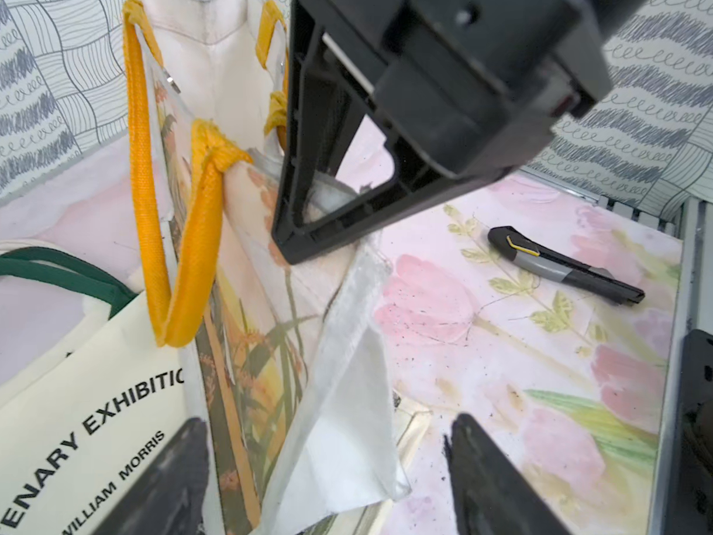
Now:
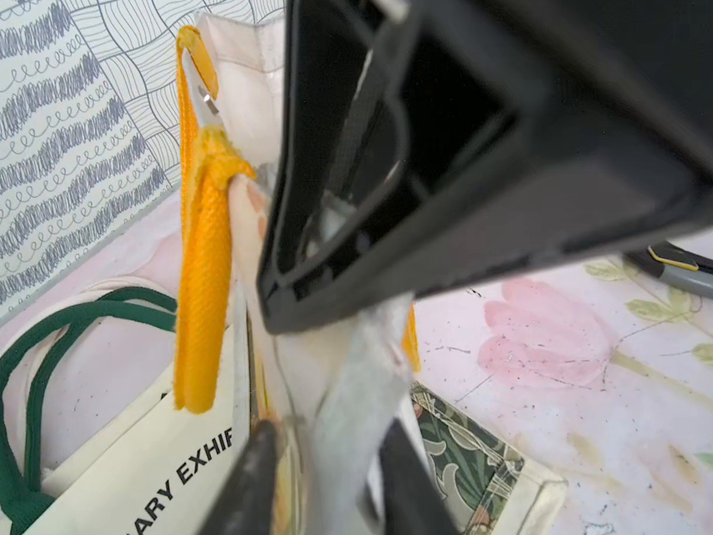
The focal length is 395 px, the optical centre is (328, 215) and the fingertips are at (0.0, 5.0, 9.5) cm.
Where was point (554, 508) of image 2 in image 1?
[420, 433]
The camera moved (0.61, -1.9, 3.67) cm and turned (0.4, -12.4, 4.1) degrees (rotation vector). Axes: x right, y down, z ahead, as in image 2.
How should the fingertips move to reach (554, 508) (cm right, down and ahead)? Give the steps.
Match in image 1: (420, 433)
Lens distortion: small
Without the rotation = (420, 433) rotated by (-0.4, 12.4, -4.1) degrees = (535, 444)
Parallax in y = 444 − 508 = -64 px
Pixels from centre = 444 − 215 = 229 px
Depth = (focal length × move down − pixels from centre × move ahead) ÷ parallax = (395 × (-1.9) − 229 × 3.67) ÷ (-64) = (-750.5 − 840.43) ÷ (-64) = -1590.93 ÷ (-64) = 24.9 cm
Right of the camera ≈ 14.3 cm
Down from the camera ≈ 17.4 cm
From the fingertips = (right, down, depth) − fingertips = (14.3, 17.4, 24.9) − (0.0, 5.0, 9.5) = (14.3, 12.4, 15.4) cm
Would closing now pinch that exact spot? no
